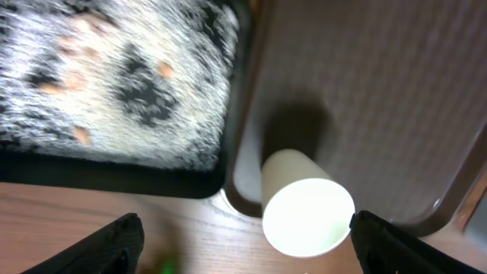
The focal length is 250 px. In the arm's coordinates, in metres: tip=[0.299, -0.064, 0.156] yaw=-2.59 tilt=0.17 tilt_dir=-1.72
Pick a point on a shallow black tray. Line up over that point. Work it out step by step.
Shallow black tray: pixel (26, 168)
Where the gripper would land: (226, 118)
Offset right in the image: about -0.196 m
Offset up in the image: about -0.044 m
Image right, in the arm's axes = (cos(yaw), sin(yaw)) = (cos(-2.59), sin(-2.59)) = (-0.852, -0.524)
Image up, in the arm's axes = (-sin(yaw), cos(yaw)) = (0.524, -0.852)
Move = offset right * image right + offset up * image up = -0.196 * (-0.852, -0.524) + (-0.044) * (0.524, -0.852) = (0.144, 0.140) m
New position = tip + move = (0.299, -0.064) + (0.144, 0.140) = (0.443, 0.076) m
Length of the move = sqrt(0.144^2 + 0.140^2) = 0.201 m
Lined up already (within 0.02 m)? 0.201 >= 0.02, so no
